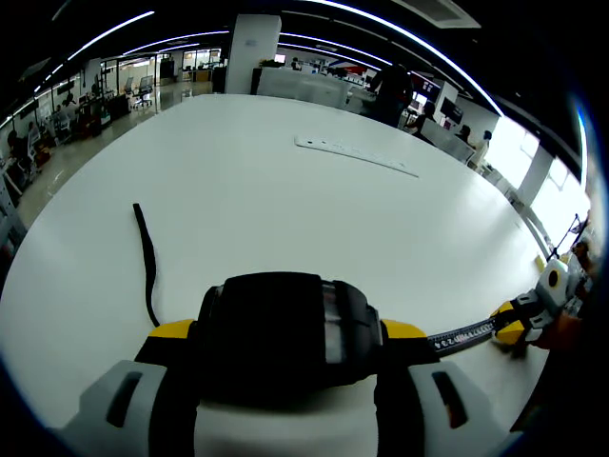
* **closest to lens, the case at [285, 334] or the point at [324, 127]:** The case at [285, 334]
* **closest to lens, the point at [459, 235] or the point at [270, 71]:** The point at [459, 235]
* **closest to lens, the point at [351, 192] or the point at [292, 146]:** The point at [351, 192]
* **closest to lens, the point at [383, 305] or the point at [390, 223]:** The point at [383, 305]
